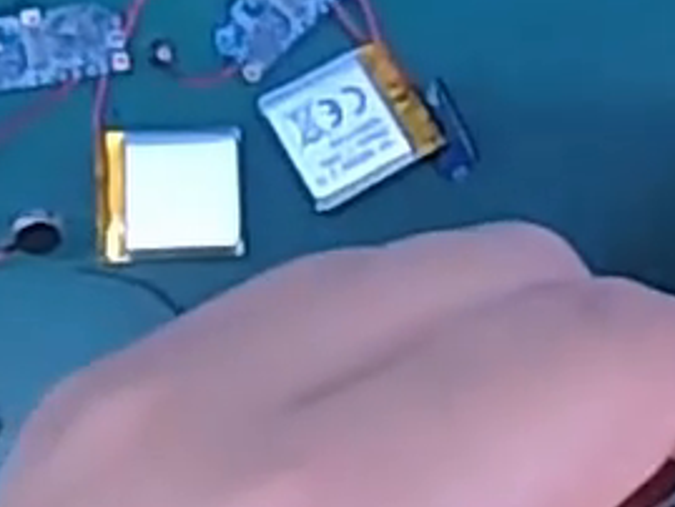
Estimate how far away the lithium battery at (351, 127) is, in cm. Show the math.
Edges: (288, 162), (420, 90)
Real size ≈ 2.5 cm
Size in the image = √((420 − 288)² + (162 − 90)²) = 150 px
Focal length ≈ 1640 px
Distance from the camera = focal length × real size / size in the image = 1640 × 2.5 / 150 = 27.3 cm
